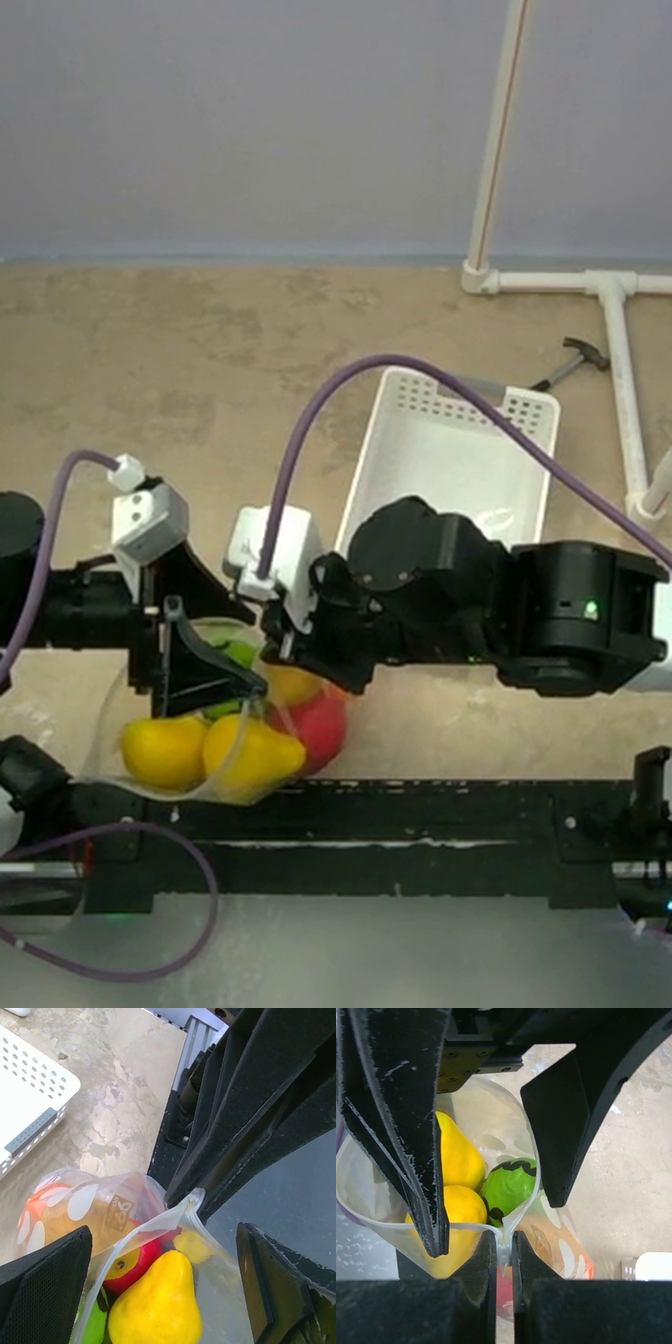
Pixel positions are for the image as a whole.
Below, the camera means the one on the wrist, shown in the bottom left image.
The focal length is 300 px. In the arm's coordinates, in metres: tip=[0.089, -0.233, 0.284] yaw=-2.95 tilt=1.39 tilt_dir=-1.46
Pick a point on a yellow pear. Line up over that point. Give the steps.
Yellow pear: pixel (153, 1303)
Spot straight below the gripper: (168, 1228)
Gap right in the picture ≈ 0.027 m, ignoring height (the point only appears left of the landing spot because of the viewpoint)
Gap up in the picture ≈ -0.020 m
Picture right, in the arm's axes = (cos(yaw), sin(yaw)) = (cos(-2.95), sin(-2.95)) = (-0.982, -0.190)
Picture up, in the arm's axes = (-sin(yaw), cos(yaw)) = (0.190, -0.982)
Move = gap right · picture right + gap up · picture up = 0.027 · (-0.982, -0.190) + (-0.020) · (0.190, -0.982) = (-0.030, 0.015) m
New position = tip + move = (0.089, -0.233) + (-0.030, 0.015) = (0.059, -0.218) m
Distance to move = √((-0.030)² + 0.015²) = 0.034 m
Lined up before the move (within 0.02 m)? 0.034 ≥ 0.02, so no
